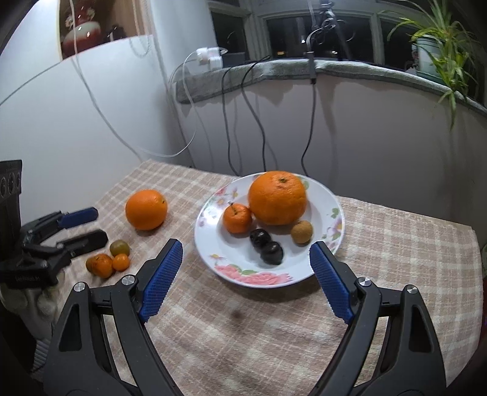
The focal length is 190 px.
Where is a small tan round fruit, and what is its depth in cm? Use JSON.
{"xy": [301, 232], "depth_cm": 19.9}
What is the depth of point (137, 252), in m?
0.241
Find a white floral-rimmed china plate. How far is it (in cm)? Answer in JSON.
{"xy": [325, 206], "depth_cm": 21.9}
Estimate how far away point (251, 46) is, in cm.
87.7
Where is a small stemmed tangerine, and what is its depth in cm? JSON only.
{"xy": [237, 217], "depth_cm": 22.1}
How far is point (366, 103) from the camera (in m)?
0.285
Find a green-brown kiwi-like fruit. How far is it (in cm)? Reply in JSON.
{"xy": [119, 248], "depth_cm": 22.8}
